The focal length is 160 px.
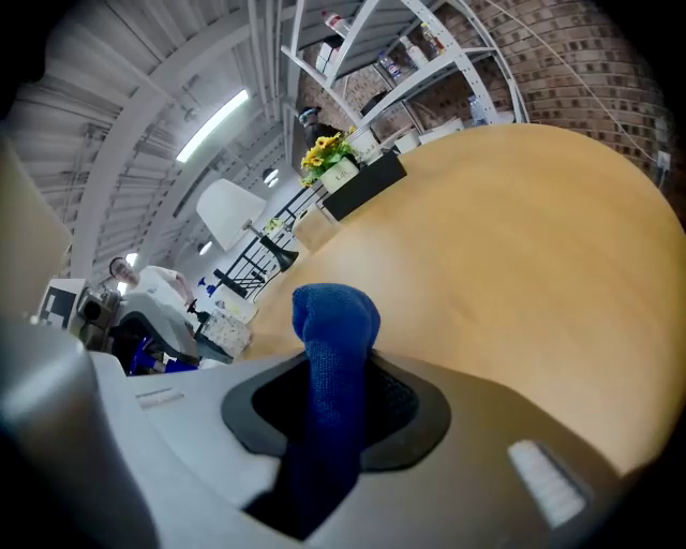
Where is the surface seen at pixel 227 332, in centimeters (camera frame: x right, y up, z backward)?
(-26.8, -15.2, -32.8)

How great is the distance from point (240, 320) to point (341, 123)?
279.9cm

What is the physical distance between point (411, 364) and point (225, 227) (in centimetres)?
53.0

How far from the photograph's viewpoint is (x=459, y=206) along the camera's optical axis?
0.18 metres

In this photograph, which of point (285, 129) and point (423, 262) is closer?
point (423, 262)

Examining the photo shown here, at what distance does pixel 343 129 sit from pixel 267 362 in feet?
9.62

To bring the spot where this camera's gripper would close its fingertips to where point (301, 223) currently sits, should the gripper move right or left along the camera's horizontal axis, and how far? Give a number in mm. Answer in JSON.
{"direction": "left", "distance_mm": 112}

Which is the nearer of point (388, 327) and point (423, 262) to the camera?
point (388, 327)

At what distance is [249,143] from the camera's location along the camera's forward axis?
280.1cm

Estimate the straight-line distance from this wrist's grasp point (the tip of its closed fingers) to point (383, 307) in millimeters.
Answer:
88

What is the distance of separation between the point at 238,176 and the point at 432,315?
4.87 metres

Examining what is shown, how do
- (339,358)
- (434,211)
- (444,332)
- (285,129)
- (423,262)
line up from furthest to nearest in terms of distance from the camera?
1. (285,129)
2. (434,211)
3. (423,262)
4. (444,332)
5. (339,358)

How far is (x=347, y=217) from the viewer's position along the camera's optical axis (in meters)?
0.47

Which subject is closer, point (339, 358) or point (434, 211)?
point (339, 358)

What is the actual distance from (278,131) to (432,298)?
4885 mm

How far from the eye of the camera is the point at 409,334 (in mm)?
133

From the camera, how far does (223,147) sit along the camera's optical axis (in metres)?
2.17

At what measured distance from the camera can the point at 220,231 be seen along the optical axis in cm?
41.5

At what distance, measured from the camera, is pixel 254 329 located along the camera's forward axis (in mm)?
397

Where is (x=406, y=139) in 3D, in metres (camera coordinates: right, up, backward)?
(0.492, 0.954, -0.955)

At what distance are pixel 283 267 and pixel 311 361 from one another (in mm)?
516

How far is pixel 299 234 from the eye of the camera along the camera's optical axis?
1.642ft

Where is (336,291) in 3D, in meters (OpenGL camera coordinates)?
(-0.002, -0.012, -0.093)

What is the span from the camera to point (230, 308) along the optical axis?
0.43m

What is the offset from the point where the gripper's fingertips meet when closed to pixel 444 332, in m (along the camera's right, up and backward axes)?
(0.091, 0.002, -0.006)

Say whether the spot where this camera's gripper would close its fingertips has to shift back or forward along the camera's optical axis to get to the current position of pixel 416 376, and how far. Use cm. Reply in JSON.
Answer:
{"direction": "back", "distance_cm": 4.5}

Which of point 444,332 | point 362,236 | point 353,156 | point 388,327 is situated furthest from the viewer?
point 353,156
